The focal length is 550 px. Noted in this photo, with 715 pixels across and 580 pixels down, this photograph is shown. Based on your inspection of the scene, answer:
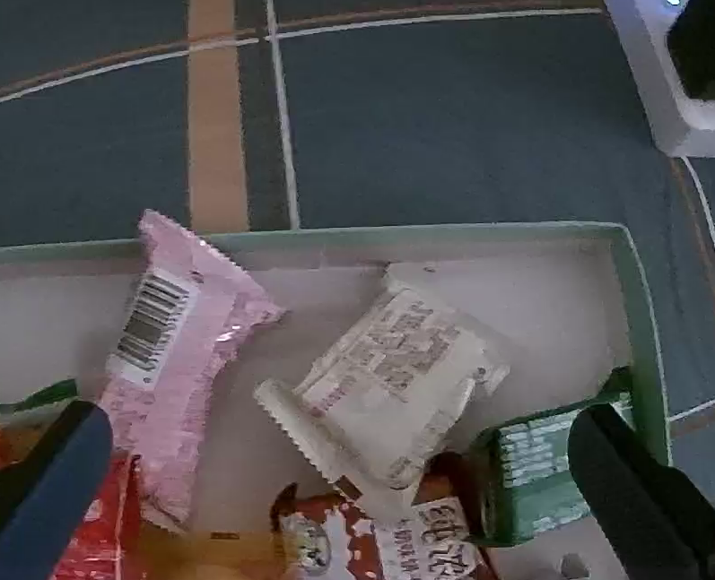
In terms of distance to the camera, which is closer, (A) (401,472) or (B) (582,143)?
(A) (401,472)

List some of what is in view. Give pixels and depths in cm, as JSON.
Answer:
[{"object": "green pack", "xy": [540, 471], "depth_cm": 16.3}, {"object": "white pillow pack", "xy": [389, 364], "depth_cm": 18.6}, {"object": "tray", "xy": [639, 321], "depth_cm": 19.5}, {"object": "pink pack", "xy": [180, 340], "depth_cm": 17.4}, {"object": "glossy red bag", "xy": [98, 555], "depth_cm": 14.8}]

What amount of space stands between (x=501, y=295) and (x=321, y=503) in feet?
0.353

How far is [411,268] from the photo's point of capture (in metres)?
0.219

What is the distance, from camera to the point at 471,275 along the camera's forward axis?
0.721 feet

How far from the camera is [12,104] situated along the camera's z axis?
24.9 centimetres

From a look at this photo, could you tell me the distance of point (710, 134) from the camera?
22.0cm

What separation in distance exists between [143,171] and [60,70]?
93mm

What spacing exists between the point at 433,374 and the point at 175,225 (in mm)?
106

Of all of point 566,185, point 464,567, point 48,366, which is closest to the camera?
point 464,567

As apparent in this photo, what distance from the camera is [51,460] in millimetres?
80

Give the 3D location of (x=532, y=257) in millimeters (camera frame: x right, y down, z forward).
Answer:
(73, -13, 221)

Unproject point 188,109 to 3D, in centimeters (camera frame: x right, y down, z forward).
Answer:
(-8.1, -8.5, 24.5)

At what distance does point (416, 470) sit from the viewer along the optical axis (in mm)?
171

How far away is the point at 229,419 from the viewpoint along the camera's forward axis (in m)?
0.205

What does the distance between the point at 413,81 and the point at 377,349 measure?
0.135 meters

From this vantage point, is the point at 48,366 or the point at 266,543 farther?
the point at 48,366

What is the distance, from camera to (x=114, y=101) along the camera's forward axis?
0.247m
